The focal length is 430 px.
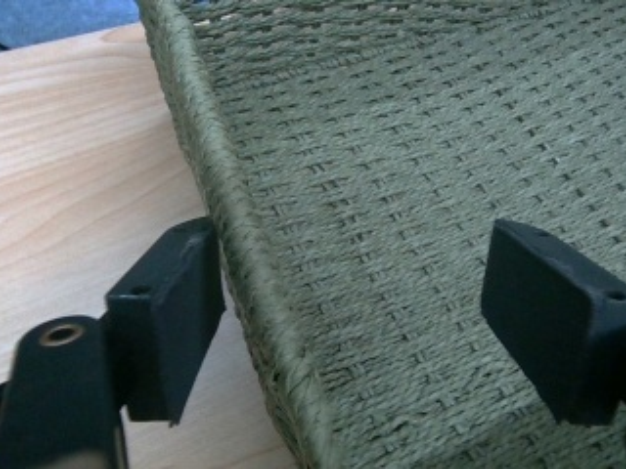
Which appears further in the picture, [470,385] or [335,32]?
[335,32]

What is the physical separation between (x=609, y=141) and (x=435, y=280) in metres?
0.146

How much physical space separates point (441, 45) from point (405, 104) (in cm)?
5.8

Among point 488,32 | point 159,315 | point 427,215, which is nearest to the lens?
point 159,315

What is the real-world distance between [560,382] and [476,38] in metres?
0.257

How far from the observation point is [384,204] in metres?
0.215

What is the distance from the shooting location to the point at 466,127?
0.240m

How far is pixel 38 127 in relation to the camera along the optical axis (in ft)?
0.740

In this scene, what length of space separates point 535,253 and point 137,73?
0.240 metres

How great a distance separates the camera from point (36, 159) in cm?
21.7

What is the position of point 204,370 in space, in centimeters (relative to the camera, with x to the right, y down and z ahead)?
(-4.5, 5.7, 17.7)

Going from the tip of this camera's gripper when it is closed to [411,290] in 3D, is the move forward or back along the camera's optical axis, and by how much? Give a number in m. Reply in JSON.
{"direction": "forward", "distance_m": 0.081}

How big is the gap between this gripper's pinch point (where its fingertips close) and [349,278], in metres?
0.083

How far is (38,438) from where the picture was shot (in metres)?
0.048

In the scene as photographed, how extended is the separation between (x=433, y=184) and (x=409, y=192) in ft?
0.046

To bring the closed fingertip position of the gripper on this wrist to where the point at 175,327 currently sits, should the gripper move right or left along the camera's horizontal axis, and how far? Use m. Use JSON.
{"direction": "left", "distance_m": 0.034}

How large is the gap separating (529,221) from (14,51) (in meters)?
0.305

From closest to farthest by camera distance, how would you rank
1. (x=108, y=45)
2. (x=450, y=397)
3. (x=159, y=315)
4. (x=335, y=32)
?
(x=159, y=315)
(x=450, y=397)
(x=335, y=32)
(x=108, y=45)

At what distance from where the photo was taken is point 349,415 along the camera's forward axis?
0.555 feet

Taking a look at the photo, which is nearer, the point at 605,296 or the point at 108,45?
the point at 605,296

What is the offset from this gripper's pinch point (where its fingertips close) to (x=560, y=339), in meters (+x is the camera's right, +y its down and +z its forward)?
(0.036, 0.012, -0.034)

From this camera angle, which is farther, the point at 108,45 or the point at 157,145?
the point at 108,45

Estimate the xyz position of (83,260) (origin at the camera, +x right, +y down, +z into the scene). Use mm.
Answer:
(-105, 12, 194)

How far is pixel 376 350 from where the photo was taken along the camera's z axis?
181mm

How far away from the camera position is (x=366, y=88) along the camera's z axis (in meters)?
0.248

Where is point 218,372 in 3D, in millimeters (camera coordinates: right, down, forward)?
(-40, 58, 178)

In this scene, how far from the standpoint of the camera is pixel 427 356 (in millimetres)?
182
